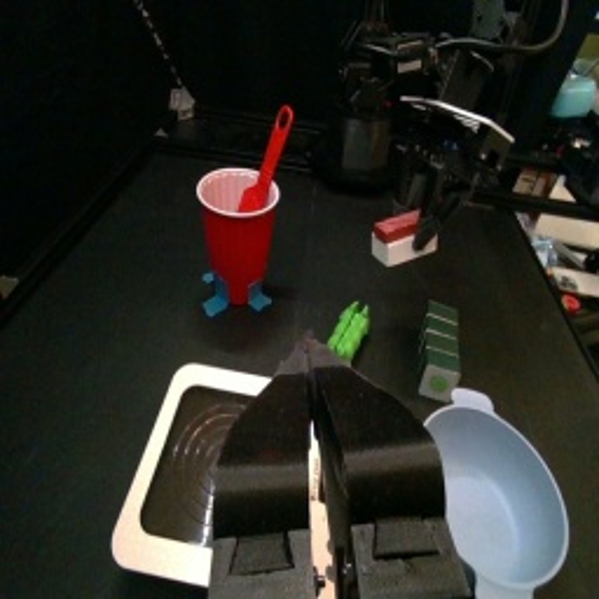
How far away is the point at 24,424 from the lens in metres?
0.374

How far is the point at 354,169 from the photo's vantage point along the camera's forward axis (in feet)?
2.328

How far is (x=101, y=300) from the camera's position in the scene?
0.489m

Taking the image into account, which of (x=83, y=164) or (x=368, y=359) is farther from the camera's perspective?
(x=83, y=164)

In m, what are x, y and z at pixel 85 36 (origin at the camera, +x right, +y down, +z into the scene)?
(-0.425, -0.394, 0.716)

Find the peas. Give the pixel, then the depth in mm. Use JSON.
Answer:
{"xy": [347, 331], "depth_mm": 453}

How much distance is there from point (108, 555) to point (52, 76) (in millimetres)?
690

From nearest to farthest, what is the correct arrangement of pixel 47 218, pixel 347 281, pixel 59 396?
1. pixel 59 396
2. pixel 347 281
3. pixel 47 218

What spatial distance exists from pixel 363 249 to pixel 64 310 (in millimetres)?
438

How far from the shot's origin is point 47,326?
0.455 m

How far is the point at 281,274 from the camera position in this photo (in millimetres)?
549

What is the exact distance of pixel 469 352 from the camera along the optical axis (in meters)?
0.485

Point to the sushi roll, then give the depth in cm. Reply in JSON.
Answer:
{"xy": [438, 349], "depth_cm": 41.6}

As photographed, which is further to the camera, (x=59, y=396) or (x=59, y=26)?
(x=59, y=26)

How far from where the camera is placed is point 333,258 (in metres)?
0.585

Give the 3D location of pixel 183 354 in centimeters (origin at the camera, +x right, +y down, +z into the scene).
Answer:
(-14.2, 4.8, 44.5)

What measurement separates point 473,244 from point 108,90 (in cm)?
77.9

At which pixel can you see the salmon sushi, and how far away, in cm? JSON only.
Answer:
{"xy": [401, 232], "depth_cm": 39.4}

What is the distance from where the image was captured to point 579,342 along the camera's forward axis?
0.510 m

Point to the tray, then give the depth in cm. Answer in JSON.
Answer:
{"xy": [181, 448], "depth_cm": 34.8}

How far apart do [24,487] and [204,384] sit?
0.573ft
